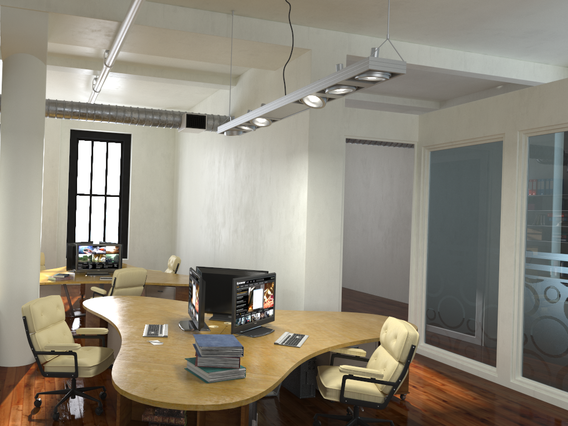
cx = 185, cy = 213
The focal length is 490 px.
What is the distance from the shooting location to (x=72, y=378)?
435cm

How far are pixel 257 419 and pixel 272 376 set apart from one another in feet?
4.29

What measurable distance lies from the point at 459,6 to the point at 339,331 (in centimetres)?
412

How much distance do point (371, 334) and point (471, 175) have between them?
287 cm

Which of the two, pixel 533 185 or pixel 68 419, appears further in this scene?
pixel 533 185

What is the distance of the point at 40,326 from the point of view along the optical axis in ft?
14.8

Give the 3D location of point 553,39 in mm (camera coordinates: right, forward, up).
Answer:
(5058, 6758, 2389)

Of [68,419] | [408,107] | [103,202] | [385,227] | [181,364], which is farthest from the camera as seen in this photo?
[103,202]

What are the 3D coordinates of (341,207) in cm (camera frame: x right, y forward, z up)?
(215, 677, 8)

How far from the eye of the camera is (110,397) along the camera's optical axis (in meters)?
4.94

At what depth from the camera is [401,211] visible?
1150 centimetres

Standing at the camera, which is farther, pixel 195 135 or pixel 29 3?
pixel 195 135

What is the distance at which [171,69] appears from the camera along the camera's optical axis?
8.76 meters

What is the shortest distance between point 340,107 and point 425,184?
66.1 inches

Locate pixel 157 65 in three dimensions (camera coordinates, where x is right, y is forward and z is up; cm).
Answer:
(-49, 856, 256)

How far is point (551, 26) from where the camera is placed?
6.35 metres

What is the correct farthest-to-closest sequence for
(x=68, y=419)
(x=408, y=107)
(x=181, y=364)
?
(x=408, y=107) → (x=68, y=419) → (x=181, y=364)

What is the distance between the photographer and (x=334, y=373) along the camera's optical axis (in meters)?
4.29

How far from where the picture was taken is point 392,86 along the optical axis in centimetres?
941

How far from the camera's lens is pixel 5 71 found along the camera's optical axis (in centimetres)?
587

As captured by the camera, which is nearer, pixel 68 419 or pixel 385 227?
pixel 68 419

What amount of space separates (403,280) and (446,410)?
22.7ft

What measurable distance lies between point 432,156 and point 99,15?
193 inches
